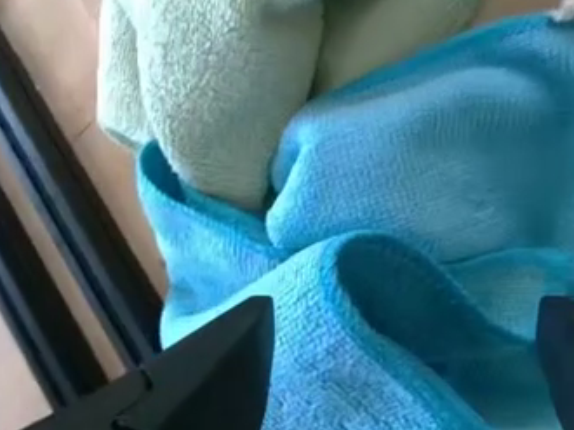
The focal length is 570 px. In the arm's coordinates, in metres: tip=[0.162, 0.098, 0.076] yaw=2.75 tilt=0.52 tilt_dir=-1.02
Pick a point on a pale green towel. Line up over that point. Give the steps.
Pale green towel: at (239, 28)
Where the gripper would land: (489, 279)
Gap right in the image ~ -0.070 m
Gap up in the image ~ 0.074 m
Image right, in the arm's axes = (cos(yaw), sin(yaw)) = (cos(2.75), sin(2.75)) = (-0.924, 0.382)
Image up, in the arm's axes = (-sin(yaw), cos(yaw)) = (-0.382, -0.924)
Move = gap right * image right + gap up * image up = -0.070 * (-0.924, 0.382) + 0.074 * (-0.382, -0.924) = (0.036, -0.095) m
New position = tip + move = (0.162, 0.098) + (0.036, -0.095) = (0.198, 0.003) m
Distance to move = sqrt(0.036**2 + (-0.095)**2) = 0.102 m
Already lined up (within 0.02 m)? 0.102 >= 0.02, so no
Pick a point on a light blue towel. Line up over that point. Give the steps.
Light blue towel: at (501, 239)
Where the gripper would land: (489, 279)
Gap right in the image ~ 0.003 m
Gap up in the image ~ 0.011 m
Image right, in the arm's axes = (cos(yaw), sin(yaw)) = (cos(2.75), sin(2.75)) = (-0.924, 0.382)
Image up, in the arm's axes = (-sin(yaw), cos(yaw)) = (-0.382, -0.924)
Move = gap right * image right + gap up * image up = 0.003 * (-0.924, 0.382) + 0.011 * (-0.382, -0.924) = (-0.007, -0.009) m
New position = tip + move = (0.162, 0.098) + (-0.007, -0.009) = (0.155, 0.089) m
Distance to move = sqrt((-0.007)**2 + (-0.009)**2) = 0.011 m
Already lined up (within 0.02 m)? 0.011 < 0.02, so yes
